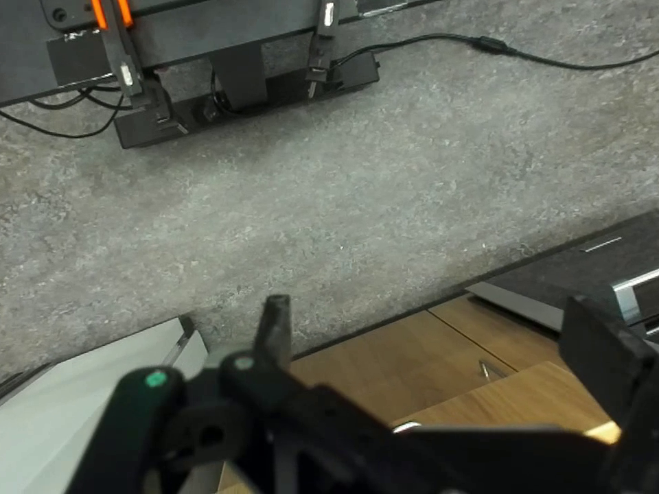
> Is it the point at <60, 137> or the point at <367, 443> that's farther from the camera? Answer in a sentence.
The point at <60, 137> is further.
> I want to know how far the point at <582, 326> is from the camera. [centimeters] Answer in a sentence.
Its depth is about 14.6 cm.
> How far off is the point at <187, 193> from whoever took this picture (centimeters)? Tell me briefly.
Around 122.1 cm.
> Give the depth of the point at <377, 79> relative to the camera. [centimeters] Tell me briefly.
117.1 cm from the camera.
